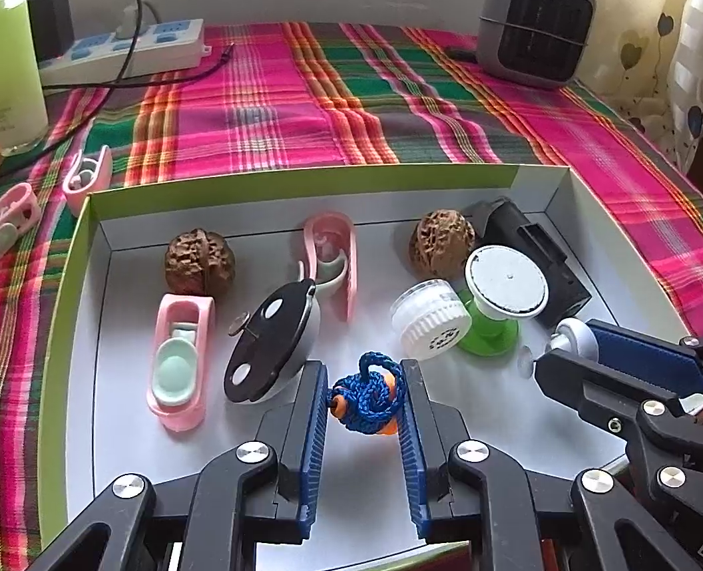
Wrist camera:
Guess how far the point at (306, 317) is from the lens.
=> The camera is 12.0 cm from the point at (306, 317).
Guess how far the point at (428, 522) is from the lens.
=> The camera is 6.6 cm from the point at (428, 522).
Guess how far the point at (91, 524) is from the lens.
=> The camera is 5.4 cm from the point at (91, 524).
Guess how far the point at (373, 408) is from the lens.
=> The camera is 11.3 cm from the point at (373, 408).
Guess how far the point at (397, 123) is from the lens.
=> The camera is 25.6 cm from the point at (397, 123).
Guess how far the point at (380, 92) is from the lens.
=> The camera is 29.4 cm from the point at (380, 92).
